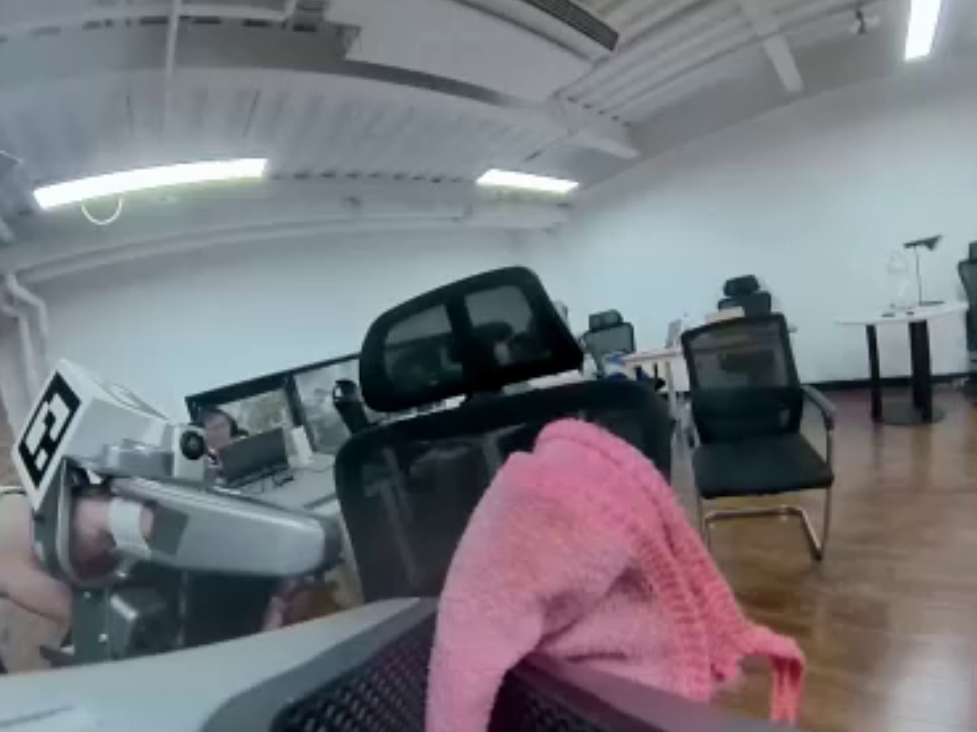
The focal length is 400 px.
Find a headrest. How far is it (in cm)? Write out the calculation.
Location: (489, 331)
Endpoints: (447, 285), (477, 392)
Span in pixels = √((477 - 447)² + (392 - 285)²) = 111 px
Actual span ≈ 16.1 cm
Distance = focal length · actual span / span in pixels = 400 · 16.1 / 111 = 58.0 cm
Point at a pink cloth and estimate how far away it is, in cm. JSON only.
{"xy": [582, 561], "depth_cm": 9.1}
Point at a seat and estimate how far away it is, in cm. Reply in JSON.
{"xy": [745, 392], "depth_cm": 155.2}
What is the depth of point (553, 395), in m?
0.515
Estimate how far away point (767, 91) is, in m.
2.390
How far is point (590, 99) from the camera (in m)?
2.811
